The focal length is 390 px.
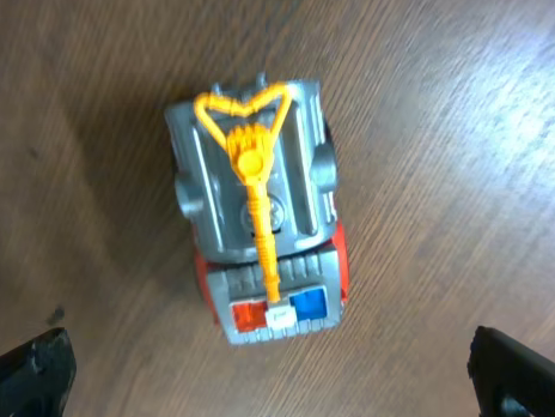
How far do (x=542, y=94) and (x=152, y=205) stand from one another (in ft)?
0.606

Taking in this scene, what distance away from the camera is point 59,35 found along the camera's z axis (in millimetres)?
158

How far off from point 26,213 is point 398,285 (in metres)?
0.183

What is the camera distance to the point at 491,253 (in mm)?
197

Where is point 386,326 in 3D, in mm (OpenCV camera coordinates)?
(57, 61, 204)

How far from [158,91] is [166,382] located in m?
0.149

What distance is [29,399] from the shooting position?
0.077 m

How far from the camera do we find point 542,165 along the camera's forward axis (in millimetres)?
187

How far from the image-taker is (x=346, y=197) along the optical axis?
0.184 metres

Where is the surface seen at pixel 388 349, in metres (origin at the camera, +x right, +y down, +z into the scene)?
(0.059, 0.075, 0.208)

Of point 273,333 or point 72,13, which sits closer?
point 273,333

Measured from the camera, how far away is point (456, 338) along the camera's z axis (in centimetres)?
20.9

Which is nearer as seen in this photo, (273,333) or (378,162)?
(273,333)

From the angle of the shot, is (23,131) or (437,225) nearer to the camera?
(23,131)

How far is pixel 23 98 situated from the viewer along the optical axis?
0.163m

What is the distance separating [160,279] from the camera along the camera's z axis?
0.189m

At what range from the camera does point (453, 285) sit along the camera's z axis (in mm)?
200

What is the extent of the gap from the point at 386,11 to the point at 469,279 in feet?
0.441

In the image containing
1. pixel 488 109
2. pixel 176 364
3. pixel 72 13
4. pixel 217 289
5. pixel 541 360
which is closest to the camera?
pixel 541 360

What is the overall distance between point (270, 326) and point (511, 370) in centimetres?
6.2

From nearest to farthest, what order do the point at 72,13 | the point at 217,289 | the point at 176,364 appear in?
the point at 217,289
the point at 72,13
the point at 176,364

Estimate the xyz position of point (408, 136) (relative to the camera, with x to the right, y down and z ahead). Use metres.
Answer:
(0.059, -0.033, 0.179)

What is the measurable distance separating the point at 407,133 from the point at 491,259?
0.259ft
